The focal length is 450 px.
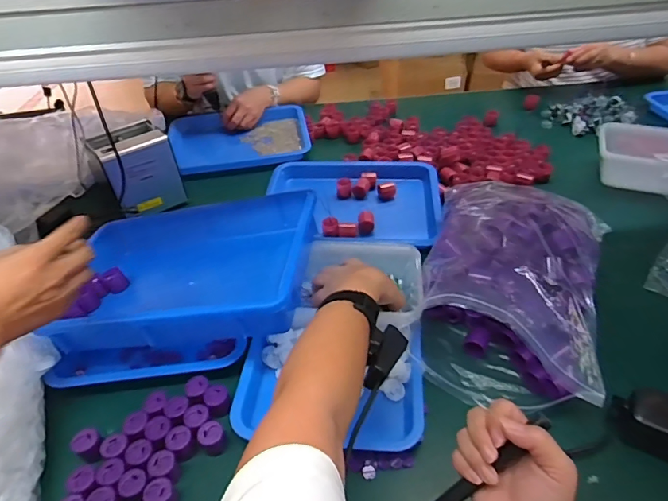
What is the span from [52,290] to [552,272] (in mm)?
568

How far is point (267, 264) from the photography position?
2.168ft

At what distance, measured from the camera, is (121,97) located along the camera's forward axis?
1.23 meters

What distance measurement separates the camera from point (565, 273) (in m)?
0.57

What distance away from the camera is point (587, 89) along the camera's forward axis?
1.16 m

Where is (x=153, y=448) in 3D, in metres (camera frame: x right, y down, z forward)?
(-0.203, 0.222, 0.503)

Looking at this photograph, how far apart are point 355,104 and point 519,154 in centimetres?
48.3

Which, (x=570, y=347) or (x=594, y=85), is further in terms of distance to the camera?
(x=594, y=85)

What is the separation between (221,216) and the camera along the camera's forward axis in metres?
0.71

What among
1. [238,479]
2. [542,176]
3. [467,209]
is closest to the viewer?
[238,479]

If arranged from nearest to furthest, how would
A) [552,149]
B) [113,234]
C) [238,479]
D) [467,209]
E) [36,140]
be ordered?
1. [238,479]
2. [467,209]
3. [113,234]
4. [36,140]
5. [552,149]

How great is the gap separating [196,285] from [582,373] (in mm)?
513

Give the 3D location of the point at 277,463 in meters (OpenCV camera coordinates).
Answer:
(-0.034, 0.128, 0.269)

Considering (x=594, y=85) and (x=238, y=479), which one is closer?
(x=238, y=479)

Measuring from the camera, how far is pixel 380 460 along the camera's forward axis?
1.651 feet

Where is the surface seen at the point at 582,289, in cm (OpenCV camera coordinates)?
(30.9, 4.8, 55.6)

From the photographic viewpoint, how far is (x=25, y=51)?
1.436ft

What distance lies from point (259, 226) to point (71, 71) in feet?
1.04

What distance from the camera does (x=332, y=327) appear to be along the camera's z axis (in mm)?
389

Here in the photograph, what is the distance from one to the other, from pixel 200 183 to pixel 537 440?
0.78 metres

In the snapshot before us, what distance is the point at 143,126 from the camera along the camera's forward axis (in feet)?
2.93

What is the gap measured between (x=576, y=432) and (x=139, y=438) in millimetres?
503

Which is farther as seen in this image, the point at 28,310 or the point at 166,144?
the point at 166,144
